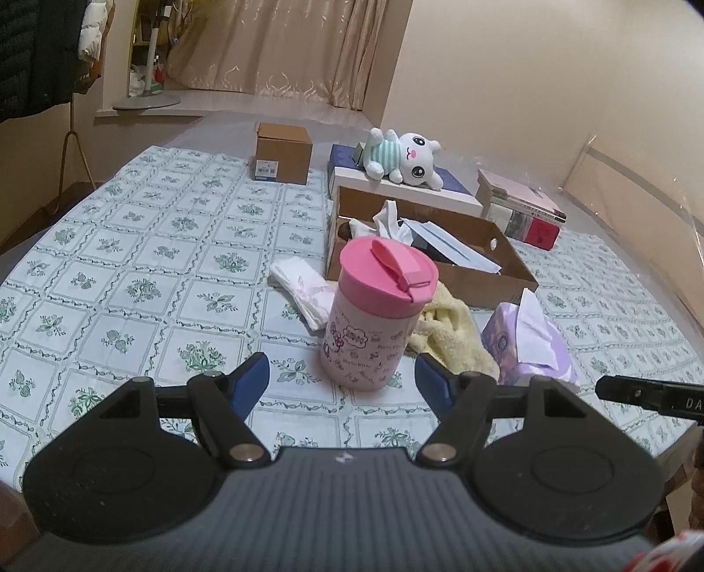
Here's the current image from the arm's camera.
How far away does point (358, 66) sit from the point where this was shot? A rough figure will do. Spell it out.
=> One hundred seventy-seven centimetres
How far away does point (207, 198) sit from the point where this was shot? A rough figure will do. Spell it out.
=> Fifty-eight centimetres
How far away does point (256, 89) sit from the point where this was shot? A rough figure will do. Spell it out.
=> One hundred eighty-seven centimetres
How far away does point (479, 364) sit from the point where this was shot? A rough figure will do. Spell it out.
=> Thirty-five centimetres
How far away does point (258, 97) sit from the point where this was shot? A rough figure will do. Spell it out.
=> One hundred eighty-one centimetres
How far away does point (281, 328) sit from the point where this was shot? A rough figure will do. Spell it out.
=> Thirty-seven centimetres
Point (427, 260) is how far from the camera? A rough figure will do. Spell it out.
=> Thirty-one centimetres
